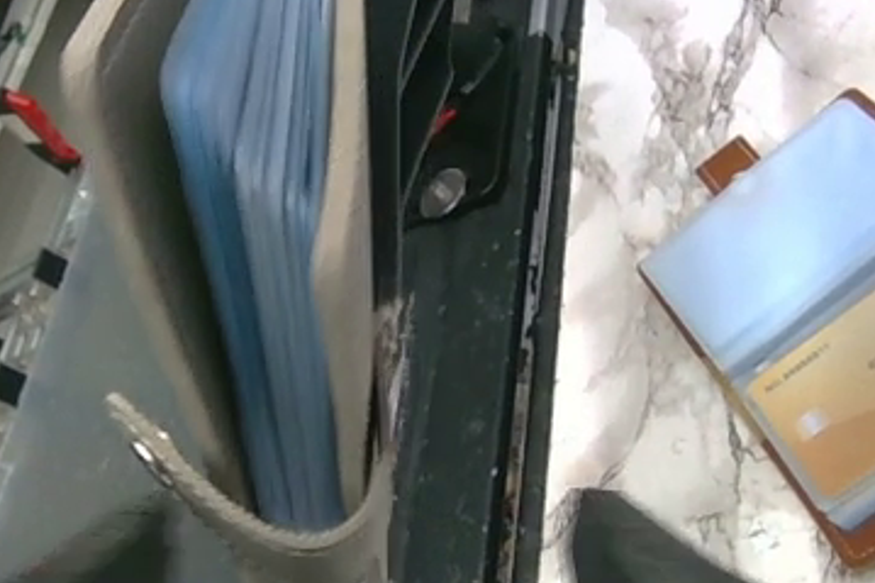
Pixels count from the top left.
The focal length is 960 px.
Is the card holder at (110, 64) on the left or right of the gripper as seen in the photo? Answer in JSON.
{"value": "left"}
